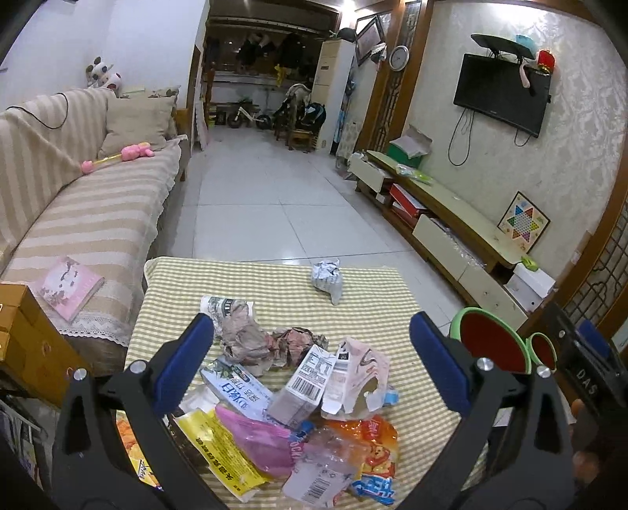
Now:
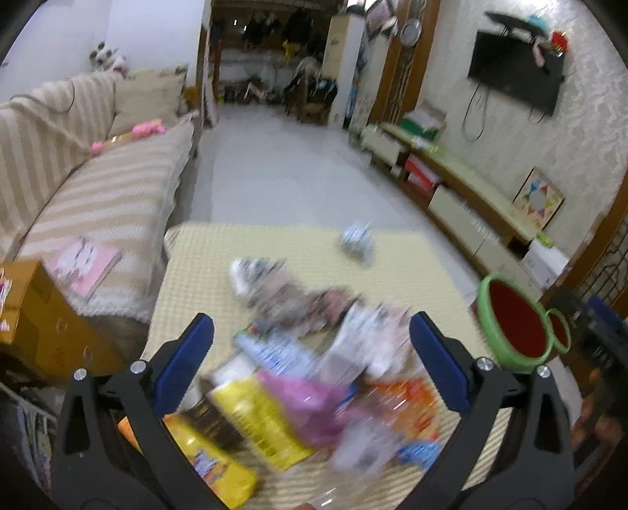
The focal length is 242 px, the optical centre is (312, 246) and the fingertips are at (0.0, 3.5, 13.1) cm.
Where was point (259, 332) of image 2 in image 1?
[222, 368]
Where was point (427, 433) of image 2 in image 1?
[384, 468]
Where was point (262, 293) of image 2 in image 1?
[225, 332]
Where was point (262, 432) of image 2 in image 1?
[222, 458]
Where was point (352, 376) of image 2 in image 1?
[305, 414]
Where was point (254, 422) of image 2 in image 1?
[215, 448]
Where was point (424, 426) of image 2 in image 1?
[380, 461]
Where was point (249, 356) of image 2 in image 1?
[213, 389]
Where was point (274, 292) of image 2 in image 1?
[236, 332]
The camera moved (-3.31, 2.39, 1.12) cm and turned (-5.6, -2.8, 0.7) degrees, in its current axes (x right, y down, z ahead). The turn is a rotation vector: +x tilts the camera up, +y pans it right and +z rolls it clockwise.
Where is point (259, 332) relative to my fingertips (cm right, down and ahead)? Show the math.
Match in image 1: (222, 368)
Lens distortion: too large to triangulate
Depth by eye ≈ 25.7 cm
Right of the camera ≈ -6.1 cm
Down from the camera ≈ 9.6 cm
From the fingertips = (right, down, depth) − fingertips = (-6.1, 9.6, 25.7) − (0.0, 3.5, 13.1) = (-6.1, 6.1, 12.6) cm
Is that point where the fingertips would close? no
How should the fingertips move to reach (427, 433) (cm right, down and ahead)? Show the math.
Match in image 1: (384, 468)
Lens distortion: too large to triangulate
Depth by eye ≈ 17.7 cm
Right of the camera ≈ 12.2 cm
Down from the camera ≈ 19.8 cm
From the fingertips = (right, down, depth) − fingertips = (12.2, 19.8, 17.7) − (0.0, 3.5, 13.1) = (12.2, 16.3, 4.6) cm
Is that point where the fingertips would close? no
